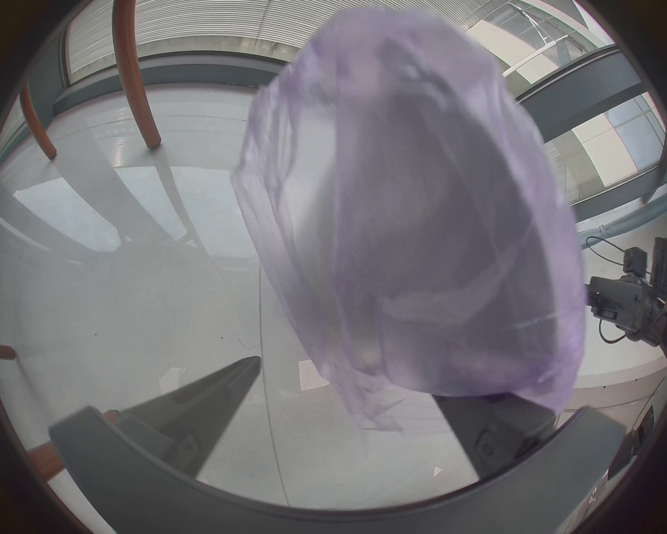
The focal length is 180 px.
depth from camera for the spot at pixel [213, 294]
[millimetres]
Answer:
228
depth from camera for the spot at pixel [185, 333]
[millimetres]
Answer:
199
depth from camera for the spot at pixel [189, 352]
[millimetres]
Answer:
195
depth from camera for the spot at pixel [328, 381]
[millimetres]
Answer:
235
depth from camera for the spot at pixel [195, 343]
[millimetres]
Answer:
201
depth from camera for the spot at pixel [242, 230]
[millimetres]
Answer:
265
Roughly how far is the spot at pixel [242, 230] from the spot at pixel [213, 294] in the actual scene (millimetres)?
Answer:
108
